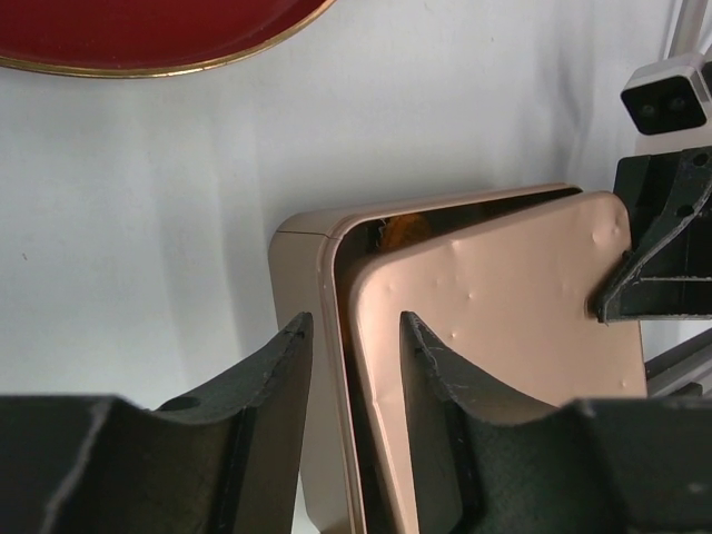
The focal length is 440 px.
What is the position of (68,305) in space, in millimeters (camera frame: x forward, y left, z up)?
(170, 115, -14)

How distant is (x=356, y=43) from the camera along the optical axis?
23.0 centimetres

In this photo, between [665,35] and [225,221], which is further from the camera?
[665,35]

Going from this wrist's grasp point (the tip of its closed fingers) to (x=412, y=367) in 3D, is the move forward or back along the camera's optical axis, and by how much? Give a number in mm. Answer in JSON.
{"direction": "back", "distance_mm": 37}

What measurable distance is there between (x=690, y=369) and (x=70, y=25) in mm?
633

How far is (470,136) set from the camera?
28.2cm

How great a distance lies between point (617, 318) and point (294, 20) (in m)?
0.226

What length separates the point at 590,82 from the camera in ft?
1.150

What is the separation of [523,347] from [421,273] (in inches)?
2.89

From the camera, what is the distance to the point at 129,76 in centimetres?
15.2

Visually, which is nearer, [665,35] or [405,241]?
[405,241]

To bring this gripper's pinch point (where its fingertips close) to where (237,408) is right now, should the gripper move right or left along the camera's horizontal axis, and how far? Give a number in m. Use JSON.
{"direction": "left", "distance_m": 0.018}

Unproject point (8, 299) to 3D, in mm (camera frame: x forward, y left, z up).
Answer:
(159, 130, -11)

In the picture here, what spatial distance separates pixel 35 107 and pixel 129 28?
4.7 cm

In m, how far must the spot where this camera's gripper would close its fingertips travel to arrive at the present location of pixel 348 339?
0.027

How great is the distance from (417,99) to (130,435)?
0.251 m

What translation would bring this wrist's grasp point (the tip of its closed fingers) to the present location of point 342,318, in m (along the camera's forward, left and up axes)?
(0.025, 0.005, -0.002)

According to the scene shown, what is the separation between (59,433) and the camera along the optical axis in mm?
33

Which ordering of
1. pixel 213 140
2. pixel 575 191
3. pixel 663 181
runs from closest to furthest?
pixel 213 140 < pixel 575 191 < pixel 663 181

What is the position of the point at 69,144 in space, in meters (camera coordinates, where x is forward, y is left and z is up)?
(0.165, 0.112, 0.049)

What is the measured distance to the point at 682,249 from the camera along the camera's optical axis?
0.255 meters

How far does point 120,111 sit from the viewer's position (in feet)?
0.569

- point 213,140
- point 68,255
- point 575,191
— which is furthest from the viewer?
point 575,191

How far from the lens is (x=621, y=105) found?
1.244 ft

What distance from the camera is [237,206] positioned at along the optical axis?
20.3cm

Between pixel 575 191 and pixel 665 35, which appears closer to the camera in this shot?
pixel 575 191

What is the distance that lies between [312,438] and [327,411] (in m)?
0.030
